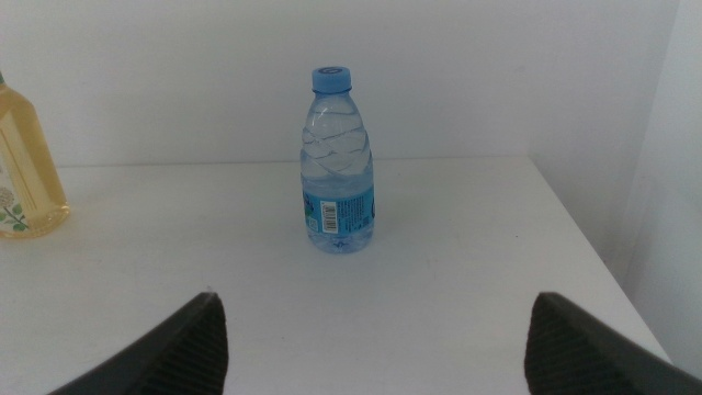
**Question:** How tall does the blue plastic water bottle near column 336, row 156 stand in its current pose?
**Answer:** About 16.5cm

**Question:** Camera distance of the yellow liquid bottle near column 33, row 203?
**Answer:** About 50.1cm

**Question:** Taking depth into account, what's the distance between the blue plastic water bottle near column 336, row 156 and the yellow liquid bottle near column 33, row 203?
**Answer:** About 32.1cm

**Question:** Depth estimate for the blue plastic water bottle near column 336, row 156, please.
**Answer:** About 41.6cm

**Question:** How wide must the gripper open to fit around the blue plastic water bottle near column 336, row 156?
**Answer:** About 6.3cm

